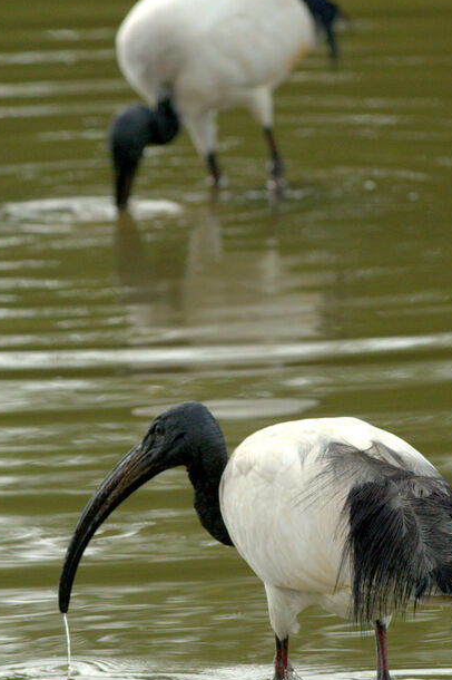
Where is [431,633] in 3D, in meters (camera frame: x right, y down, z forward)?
(0.55, 0.79, 11.20)

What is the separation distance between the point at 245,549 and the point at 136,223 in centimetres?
1254

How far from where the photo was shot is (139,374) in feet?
54.0

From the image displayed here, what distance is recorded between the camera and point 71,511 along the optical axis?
1332cm

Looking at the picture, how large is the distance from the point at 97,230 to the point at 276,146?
3.45m

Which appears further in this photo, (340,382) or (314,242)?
(314,242)

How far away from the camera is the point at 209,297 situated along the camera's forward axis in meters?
19.2

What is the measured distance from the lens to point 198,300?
19095mm

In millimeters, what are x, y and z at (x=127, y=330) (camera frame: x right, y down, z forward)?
(-426, -41, 17997)

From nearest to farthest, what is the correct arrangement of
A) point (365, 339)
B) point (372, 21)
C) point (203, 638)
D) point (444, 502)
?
point (444, 502) → point (203, 638) → point (365, 339) → point (372, 21)

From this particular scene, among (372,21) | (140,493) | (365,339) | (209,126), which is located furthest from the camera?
(372,21)

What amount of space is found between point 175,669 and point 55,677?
12.7 inches

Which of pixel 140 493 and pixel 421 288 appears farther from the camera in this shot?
pixel 421 288

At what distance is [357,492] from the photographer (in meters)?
9.37

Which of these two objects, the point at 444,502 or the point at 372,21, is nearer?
the point at 444,502

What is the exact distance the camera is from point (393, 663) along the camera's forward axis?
10718mm

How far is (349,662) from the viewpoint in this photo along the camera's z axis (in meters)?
10.8

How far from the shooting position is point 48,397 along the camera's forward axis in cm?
1588

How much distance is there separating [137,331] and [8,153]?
27.6ft

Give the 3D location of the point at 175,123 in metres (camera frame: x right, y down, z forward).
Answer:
(-0.30, -1.28, 24.52)

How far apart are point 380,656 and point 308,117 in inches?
695

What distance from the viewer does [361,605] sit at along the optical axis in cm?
944

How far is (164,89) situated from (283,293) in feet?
18.7
